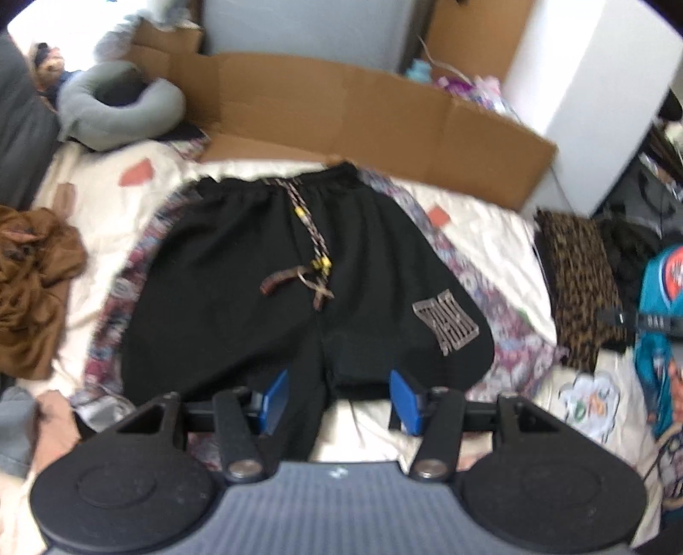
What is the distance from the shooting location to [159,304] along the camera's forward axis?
1.168 feet

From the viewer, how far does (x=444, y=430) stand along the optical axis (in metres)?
0.07

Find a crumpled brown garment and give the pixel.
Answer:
(30, 282)

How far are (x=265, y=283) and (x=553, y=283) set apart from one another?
501 millimetres

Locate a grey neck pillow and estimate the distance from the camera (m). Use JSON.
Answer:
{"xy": [115, 111], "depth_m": 0.388}

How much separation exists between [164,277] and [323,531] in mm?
408

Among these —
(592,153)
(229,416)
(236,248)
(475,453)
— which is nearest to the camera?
(229,416)

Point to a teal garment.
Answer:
(654, 294)

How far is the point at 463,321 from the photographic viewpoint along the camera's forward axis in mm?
418

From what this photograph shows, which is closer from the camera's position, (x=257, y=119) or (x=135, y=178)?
(x=135, y=178)

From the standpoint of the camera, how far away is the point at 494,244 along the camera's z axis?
0.54 m

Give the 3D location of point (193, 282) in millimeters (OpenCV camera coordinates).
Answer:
(-186, -18, 372)

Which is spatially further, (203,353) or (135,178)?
(135,178)

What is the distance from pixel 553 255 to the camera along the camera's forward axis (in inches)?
19.36

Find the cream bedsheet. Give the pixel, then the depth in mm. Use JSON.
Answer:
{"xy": [491, 231], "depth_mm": 556}

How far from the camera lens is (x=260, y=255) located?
1.333ft

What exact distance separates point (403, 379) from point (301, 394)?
0.713 feet

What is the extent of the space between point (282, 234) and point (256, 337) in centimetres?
15.8

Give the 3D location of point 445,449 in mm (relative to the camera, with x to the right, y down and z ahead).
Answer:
(24, 35, 63)

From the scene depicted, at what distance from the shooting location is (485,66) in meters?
0.61

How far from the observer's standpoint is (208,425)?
88 mm
